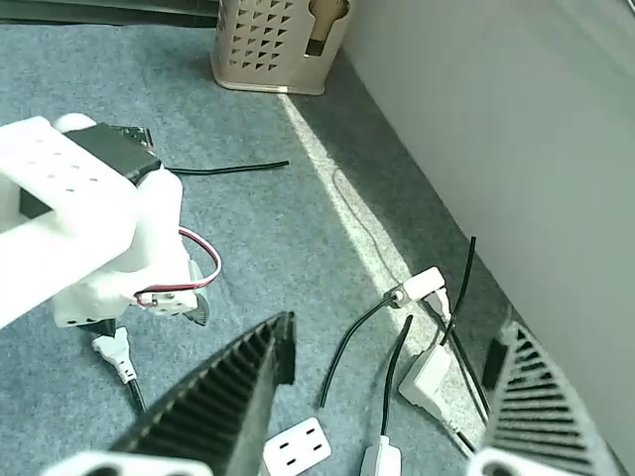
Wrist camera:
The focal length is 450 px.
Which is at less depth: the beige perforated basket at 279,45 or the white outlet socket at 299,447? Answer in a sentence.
The white outlet socket is closer to the camera.

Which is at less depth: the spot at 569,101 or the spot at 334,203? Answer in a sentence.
The spot at 569,101 is closer to the camera.

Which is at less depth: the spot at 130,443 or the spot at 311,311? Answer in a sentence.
The spot at 130,443 is closer to the camera.

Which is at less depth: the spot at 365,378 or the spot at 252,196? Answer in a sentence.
The spot at 365,378 is closer to the camera.

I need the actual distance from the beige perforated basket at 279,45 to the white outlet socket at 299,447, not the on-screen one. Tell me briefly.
About 40.7 cm, straight-line.

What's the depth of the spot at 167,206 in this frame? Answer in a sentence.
It's about 21.1 cm away.

